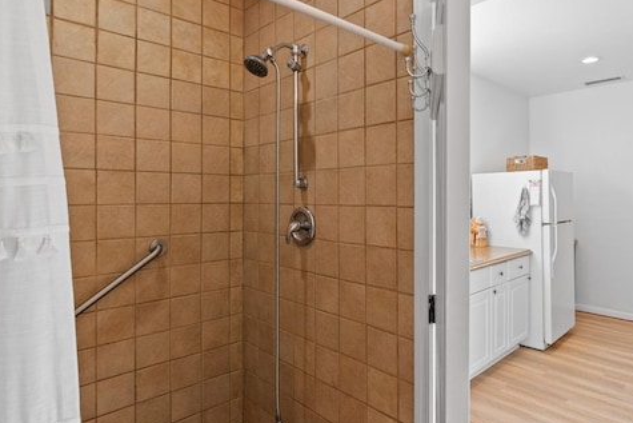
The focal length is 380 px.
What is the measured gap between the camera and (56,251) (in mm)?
521

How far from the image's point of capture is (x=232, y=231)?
185cm

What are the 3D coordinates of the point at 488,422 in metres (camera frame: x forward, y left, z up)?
(2.26, -1.05, -1.27)

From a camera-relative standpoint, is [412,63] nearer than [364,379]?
Yes

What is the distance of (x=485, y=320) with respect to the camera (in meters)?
2.73

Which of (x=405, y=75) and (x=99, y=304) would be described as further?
(x=99, y=304)

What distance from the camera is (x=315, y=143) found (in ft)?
4.77

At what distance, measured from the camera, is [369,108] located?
123 cm

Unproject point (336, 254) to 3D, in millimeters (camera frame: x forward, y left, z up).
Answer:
(1390, -80, -154)

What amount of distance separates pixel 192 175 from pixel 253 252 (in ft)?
1.45

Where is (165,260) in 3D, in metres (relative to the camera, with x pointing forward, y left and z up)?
(1.68, 0.63, -0.20)

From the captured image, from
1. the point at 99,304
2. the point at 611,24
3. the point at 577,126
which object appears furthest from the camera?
the point at 577,126

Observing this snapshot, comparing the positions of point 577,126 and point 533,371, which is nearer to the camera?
point 533,371

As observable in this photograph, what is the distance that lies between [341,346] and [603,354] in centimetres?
302

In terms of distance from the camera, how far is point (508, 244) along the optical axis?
11.3ft

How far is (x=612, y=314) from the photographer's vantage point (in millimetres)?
4035

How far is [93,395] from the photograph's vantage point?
154 cm

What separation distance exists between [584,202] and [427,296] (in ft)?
14.3

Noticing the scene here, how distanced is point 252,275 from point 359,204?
2.48 ft

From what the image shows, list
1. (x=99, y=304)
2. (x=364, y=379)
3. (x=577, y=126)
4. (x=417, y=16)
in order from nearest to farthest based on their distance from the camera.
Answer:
(x=417, y=16), (x=364, y=379), (x=99, y=304), (x=577, y=126)

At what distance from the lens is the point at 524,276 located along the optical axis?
3.18 metres

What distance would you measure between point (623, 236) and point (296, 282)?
429cm

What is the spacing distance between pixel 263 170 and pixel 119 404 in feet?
3.53
